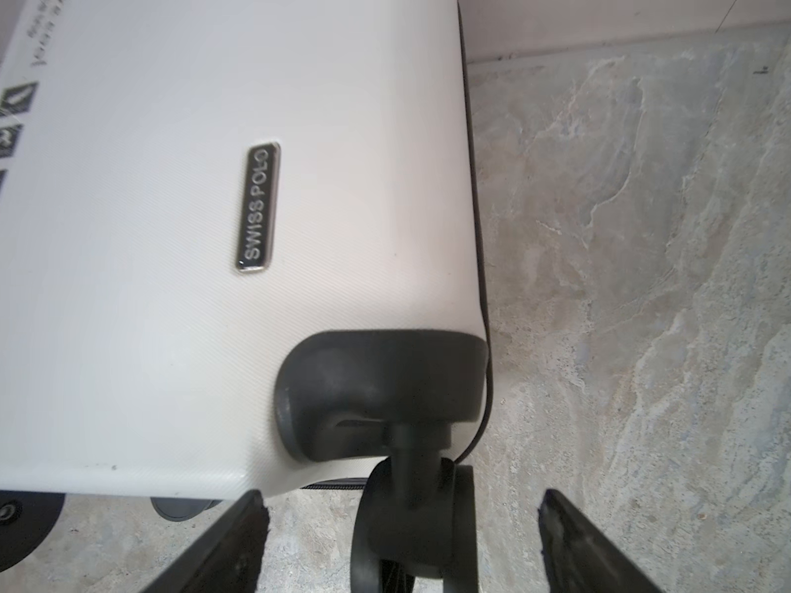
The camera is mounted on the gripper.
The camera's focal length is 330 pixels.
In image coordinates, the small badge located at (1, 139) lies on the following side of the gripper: left.
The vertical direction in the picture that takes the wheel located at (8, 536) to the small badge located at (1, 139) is up.
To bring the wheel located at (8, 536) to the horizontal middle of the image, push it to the right.
